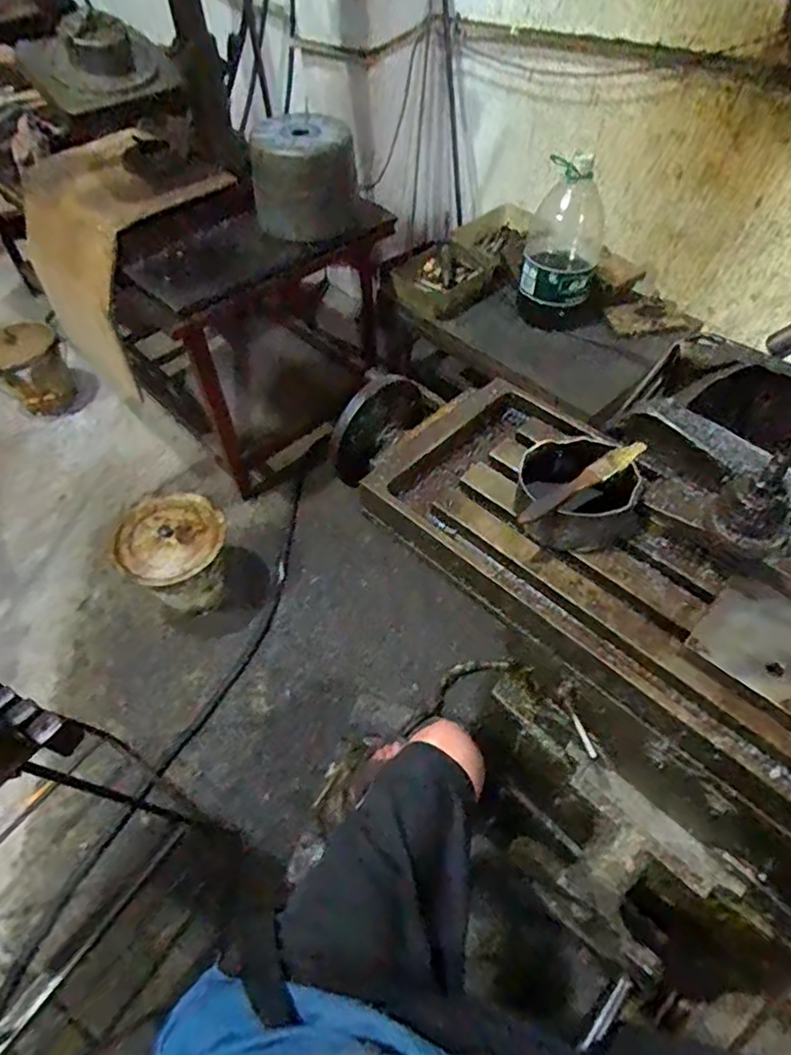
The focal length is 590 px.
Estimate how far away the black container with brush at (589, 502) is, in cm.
57.3
